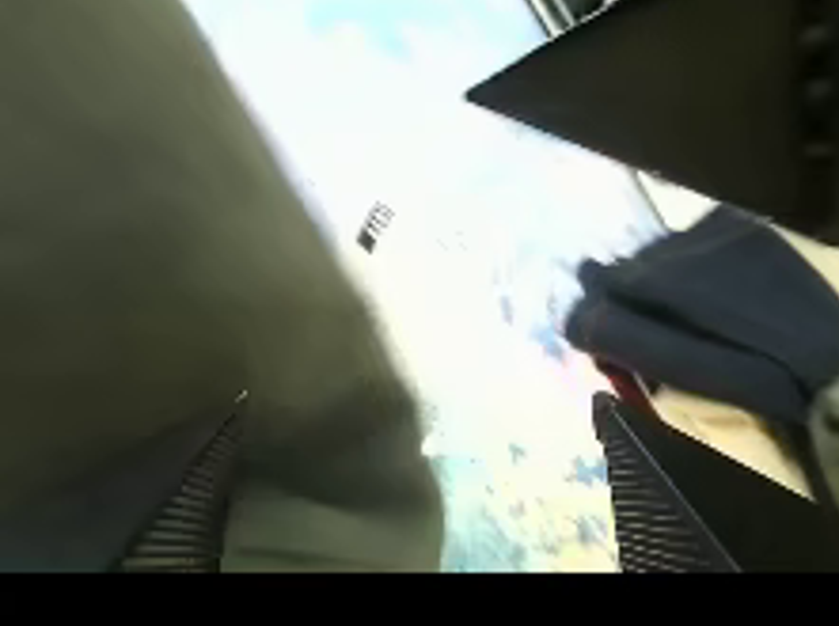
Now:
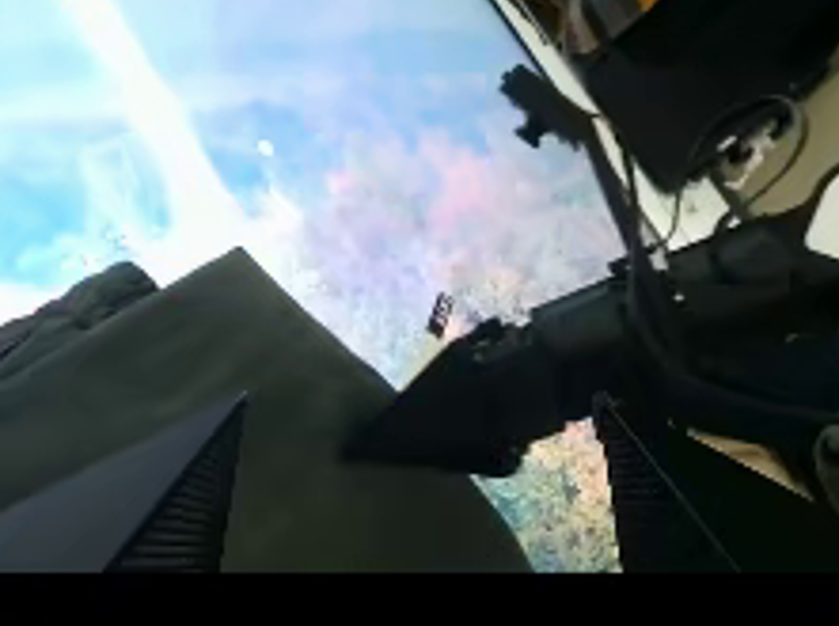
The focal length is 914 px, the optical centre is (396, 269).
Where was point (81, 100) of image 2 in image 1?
out of view
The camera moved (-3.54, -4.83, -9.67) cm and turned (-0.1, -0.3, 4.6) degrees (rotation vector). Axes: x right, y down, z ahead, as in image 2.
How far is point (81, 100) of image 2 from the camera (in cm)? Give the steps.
Same point in image 1: out of view, so can't triangulate
Depth ≈ 51.2 cm
